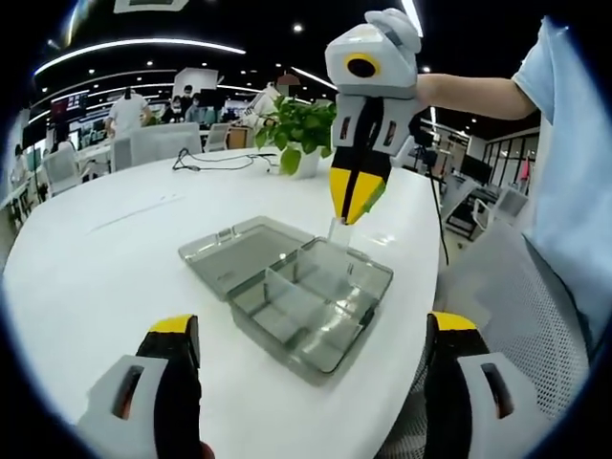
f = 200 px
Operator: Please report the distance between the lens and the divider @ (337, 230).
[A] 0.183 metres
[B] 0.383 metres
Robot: A
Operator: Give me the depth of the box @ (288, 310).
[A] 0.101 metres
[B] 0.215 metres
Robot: B
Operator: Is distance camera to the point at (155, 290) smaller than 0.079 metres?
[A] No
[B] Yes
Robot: A
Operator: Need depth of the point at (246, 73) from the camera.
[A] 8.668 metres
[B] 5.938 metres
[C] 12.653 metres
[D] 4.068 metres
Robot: D
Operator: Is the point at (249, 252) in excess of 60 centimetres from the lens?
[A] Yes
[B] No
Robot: B
